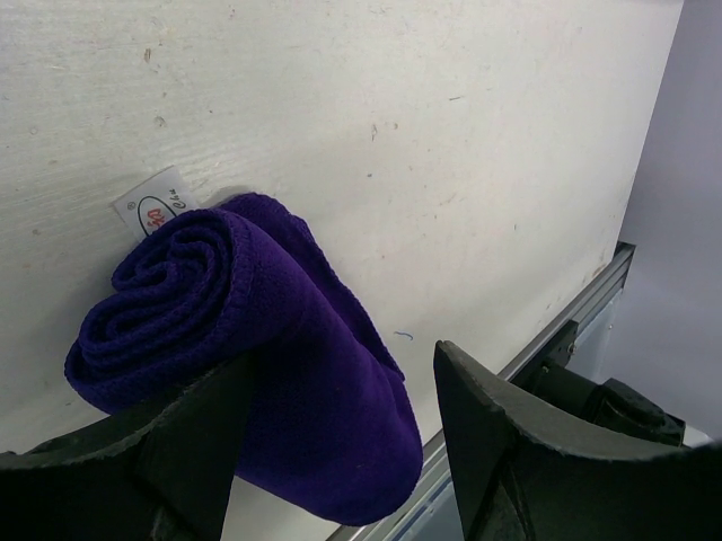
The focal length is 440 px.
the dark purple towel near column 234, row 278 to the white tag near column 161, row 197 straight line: 4.6 cm
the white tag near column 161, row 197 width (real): 1.4 cm
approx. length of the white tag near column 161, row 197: 2.3 cm
